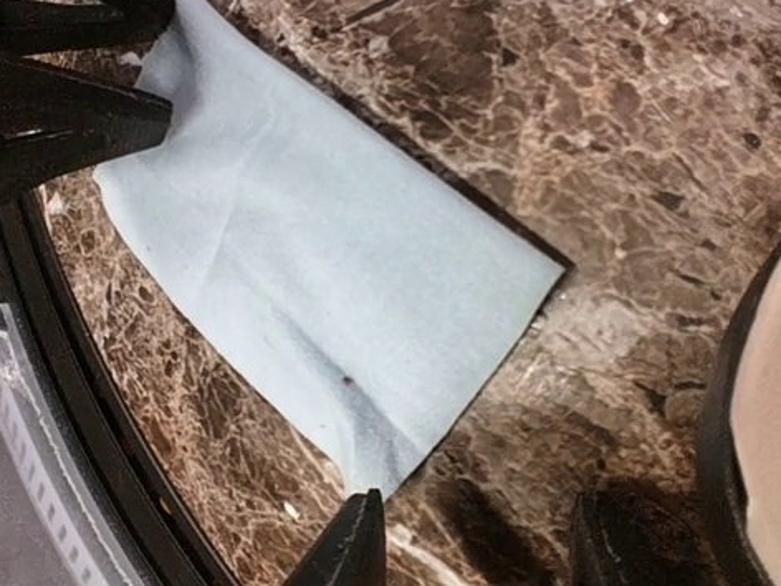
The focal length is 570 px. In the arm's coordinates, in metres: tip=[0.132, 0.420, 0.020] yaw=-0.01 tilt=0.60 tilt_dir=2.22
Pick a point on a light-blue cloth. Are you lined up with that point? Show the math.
Light-blue cloth: at (353, 287)
Where the gripper would land, going straight down: (497, 497)
Gap right in the image ≈ -0.032 m
Gap up in the image ≈ 0.041 m
Image right, in the arm's axes = (cos(yaw), sin(yaw)) = (cos(-0.01), sin(-0.01)) = (1.000, -0.010)
Image up, in the arm's axes = (-sin(yaw), cos(yaw)) = (0.010, 1.000)
Move = gap right * image right + gap up * image up = -0.032 * (1.000, -0.010) + 0.041 * (0.010, 1.000) = (-0.032, 0.041) m
Target = tip + move = (0.132, 0.420) + (-0.032, 0.041) = (0.100, 0.461) m
Length of the move = sqrt((-0.032)^2 + 0.041^2) = 0.052 m
Lined up (within 0.02 m)? 0.052 >= 0.02, so no
